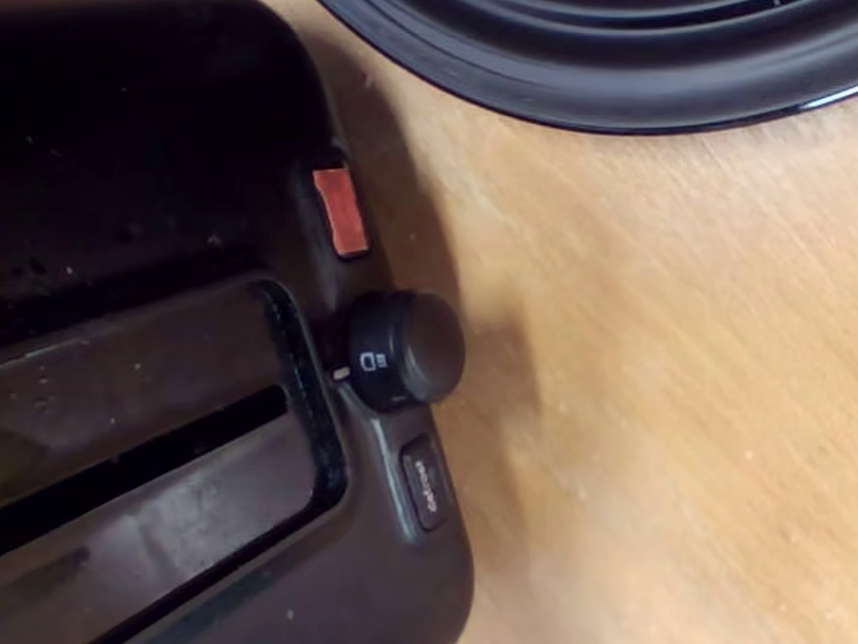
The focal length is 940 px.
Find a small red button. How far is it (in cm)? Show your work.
Location: (333, 182)
Endpoints: (329, 168), (355, 255)
Apparent size = sqrt((355 - 329)^2 + (255 - 168)^2) = 91 px
Physical size: about 2.7 cm
Depth = focal length * physical size / apparent size = 940 * 2.7 / 91 = 27.9 cm
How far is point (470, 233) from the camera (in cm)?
33.2
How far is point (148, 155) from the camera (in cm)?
23.9
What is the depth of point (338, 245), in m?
0.285
